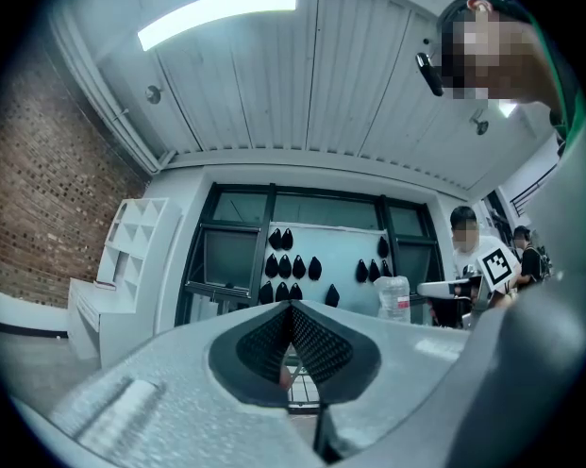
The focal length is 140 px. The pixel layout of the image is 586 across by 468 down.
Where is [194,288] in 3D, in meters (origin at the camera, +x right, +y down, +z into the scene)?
(-1.157, 0.652, 1.431)

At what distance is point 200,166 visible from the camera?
177.6 cm

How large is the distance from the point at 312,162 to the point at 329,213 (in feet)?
2.456

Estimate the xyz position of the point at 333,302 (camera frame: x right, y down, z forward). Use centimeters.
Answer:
(43.8, 74.0, 142.7)

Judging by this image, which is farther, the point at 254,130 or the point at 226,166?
the point at 226,166

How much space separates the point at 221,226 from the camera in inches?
67.35

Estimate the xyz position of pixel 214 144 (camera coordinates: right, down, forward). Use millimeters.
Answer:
(-1103, -1257, 1646)

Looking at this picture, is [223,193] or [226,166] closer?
[226,166]

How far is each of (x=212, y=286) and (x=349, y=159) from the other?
236.1 cm

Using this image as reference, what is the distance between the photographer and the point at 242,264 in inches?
69.24

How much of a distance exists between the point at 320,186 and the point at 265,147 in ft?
3.069

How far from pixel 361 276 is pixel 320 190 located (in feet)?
4.302

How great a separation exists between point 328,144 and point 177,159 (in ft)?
7.495

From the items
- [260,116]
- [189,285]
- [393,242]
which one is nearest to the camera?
[260,116]

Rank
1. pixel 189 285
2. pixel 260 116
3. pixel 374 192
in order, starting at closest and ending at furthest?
pixel 260 116
pixel 189 285
pixel 374 192

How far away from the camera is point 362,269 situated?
1.590 meters

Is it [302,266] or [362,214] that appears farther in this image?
[362,214]

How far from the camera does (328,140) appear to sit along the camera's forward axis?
1555 mm

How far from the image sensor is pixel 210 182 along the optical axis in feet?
6.269

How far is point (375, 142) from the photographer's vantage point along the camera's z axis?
4.819 ft

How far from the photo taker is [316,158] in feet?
5.662

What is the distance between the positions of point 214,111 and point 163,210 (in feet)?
4.128

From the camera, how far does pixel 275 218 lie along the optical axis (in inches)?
77.87
